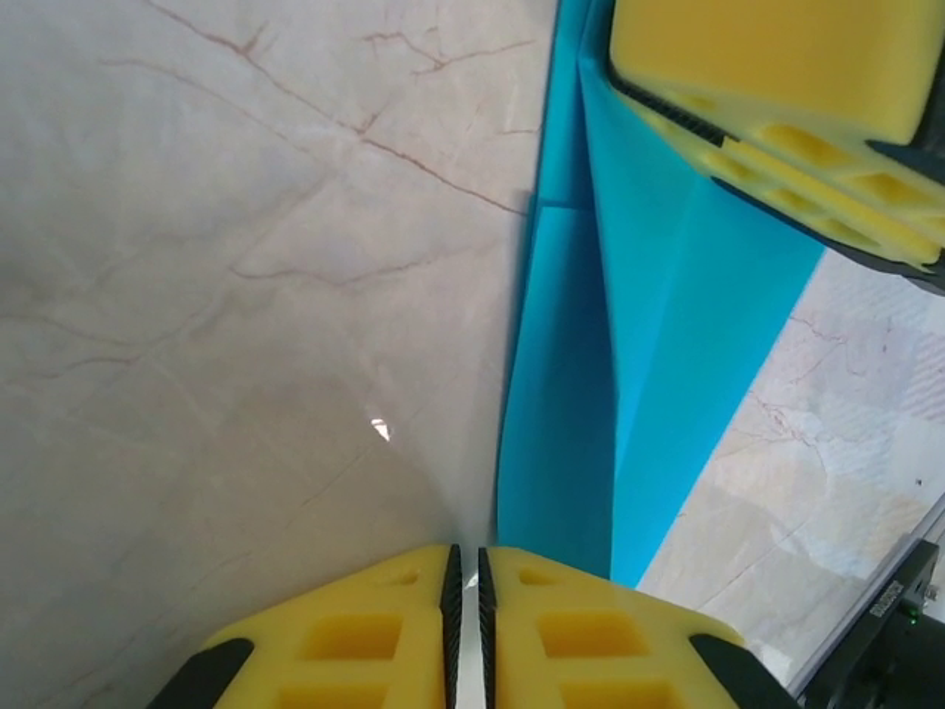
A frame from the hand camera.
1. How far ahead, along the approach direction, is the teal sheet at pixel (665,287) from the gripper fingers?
That'd be 4.0 centimeters.
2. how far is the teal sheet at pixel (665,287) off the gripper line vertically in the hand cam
A correction of 3.5 centimeters up.
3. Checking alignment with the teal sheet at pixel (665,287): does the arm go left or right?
Right, I think.
